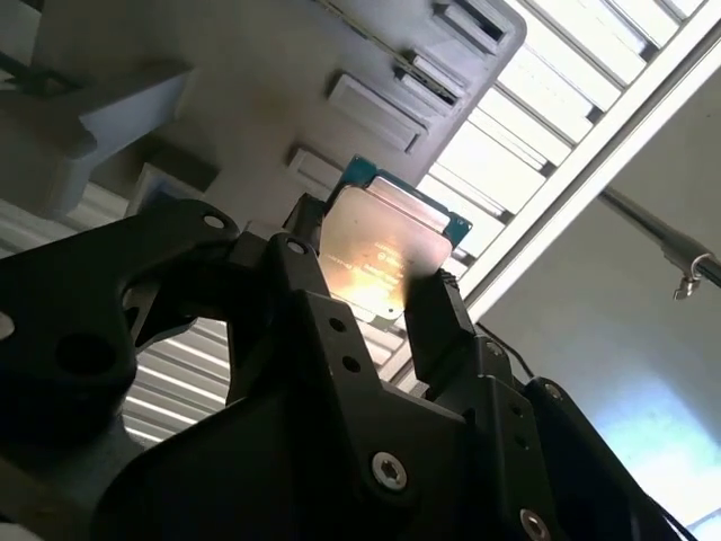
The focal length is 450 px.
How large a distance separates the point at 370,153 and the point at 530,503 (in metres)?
0.23

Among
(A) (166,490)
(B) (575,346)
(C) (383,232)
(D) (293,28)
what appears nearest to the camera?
(A) (166,490)

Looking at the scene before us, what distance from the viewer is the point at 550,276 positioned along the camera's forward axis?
4.373ft

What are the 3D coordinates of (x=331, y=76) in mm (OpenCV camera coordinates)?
(-15, -107, 245)

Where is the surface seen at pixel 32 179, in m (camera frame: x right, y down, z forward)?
(-0.096, -0.026, 0.129)

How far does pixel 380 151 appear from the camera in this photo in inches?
10.50

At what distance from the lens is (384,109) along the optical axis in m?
0.25

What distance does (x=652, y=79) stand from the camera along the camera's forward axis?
10.13 inches

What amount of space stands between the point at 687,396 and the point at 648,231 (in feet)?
5.02

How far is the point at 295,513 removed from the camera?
61 millimetres

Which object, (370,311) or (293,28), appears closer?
(370,311)

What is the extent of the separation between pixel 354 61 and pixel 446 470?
0.22 meters

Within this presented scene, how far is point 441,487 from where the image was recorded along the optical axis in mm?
72

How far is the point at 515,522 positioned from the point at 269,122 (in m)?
0.24

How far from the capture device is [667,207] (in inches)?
48.09

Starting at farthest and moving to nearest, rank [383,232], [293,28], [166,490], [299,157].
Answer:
[299,157], [293,28], [383,232], [166,490]

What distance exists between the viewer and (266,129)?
25.8cm

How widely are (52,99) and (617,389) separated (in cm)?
185.0

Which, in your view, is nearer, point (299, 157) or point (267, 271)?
point (267, 271)

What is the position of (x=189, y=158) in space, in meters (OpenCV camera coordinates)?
(-0.101, -0.066, 0.263)

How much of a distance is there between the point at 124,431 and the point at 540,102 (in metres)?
0.27

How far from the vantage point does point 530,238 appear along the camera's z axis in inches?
12.17

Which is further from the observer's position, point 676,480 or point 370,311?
point 676,480
